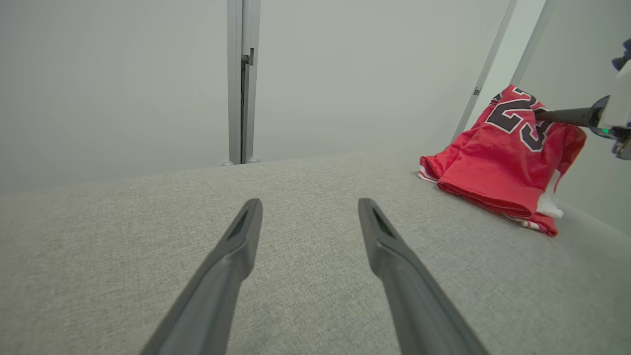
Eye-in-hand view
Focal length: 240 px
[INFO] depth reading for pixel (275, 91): 0.608 meters
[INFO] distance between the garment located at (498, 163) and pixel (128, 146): 0.642 meters
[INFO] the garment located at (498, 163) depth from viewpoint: 0.335 meters
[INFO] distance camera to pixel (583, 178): 0.771 meters
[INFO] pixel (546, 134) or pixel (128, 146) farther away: pixel (128, 146)
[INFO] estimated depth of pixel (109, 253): 0.159 meters
